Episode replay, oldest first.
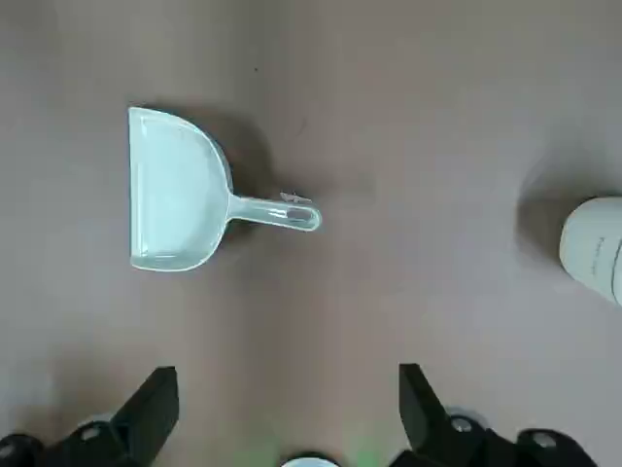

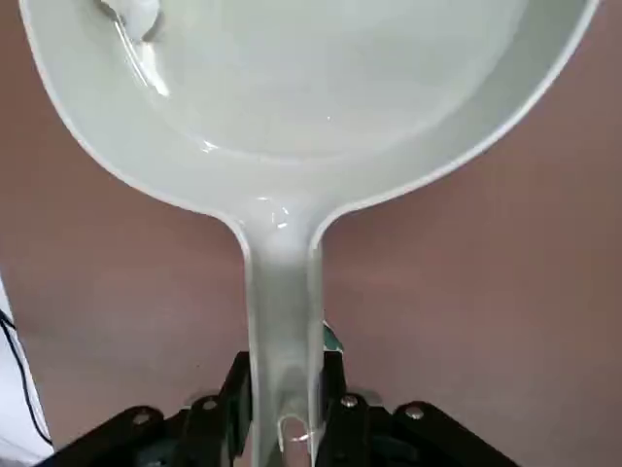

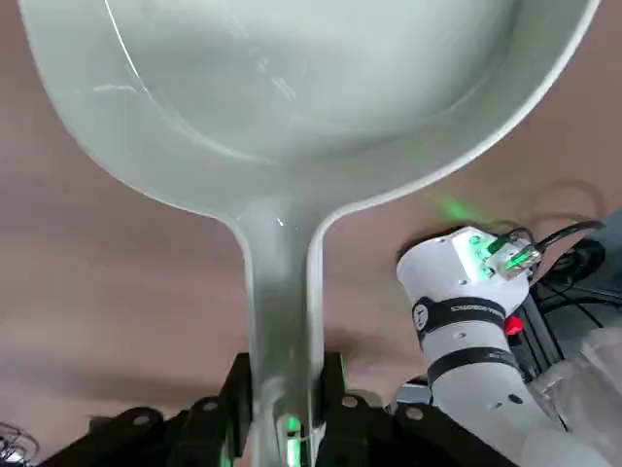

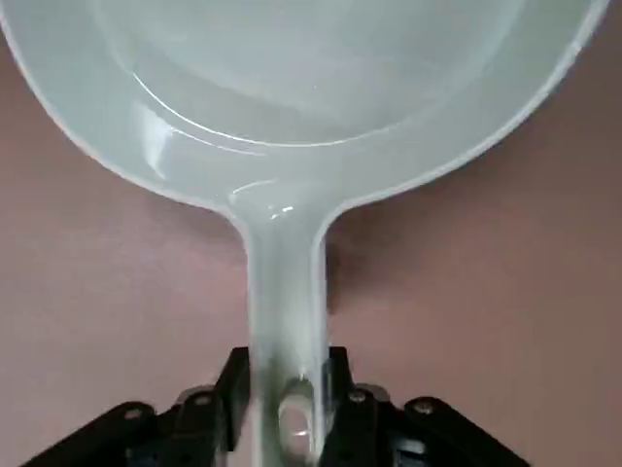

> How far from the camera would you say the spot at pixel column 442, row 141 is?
The depth is 15.3 centimetres.
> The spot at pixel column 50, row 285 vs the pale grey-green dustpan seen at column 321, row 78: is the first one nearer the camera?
nope
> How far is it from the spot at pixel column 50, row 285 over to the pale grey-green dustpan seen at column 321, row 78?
The distance is about 20.5 centimetres.
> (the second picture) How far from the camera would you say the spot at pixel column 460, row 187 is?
The spot at pixel column 460, row 187 sits about 34.5 centimetres away.
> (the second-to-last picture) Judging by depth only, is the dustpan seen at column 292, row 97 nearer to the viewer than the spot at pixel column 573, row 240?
yep
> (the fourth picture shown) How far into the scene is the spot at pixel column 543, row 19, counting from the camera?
That's 13.9 centimetres.
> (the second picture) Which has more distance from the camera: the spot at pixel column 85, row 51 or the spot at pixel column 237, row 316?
The farther one is the spot at pixel column 237, row 316.
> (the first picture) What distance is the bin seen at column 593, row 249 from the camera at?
About 46.2 centimetres from the camera.
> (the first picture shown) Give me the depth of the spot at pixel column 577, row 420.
It's about 61.8 centimetres away.
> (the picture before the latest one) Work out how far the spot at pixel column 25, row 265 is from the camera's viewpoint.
About 64.6 centimetres from the camera.
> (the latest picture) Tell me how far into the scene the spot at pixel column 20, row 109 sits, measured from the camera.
It's roughly 19.5 centimetres from the lens.
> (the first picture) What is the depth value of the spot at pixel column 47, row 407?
65.9 centimetres or so.
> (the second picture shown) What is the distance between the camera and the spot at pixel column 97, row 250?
Maybe 47.9 centimetres.
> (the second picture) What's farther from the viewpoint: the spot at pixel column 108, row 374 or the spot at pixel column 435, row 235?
The farther one is the spot at pixel column 108, row 374.
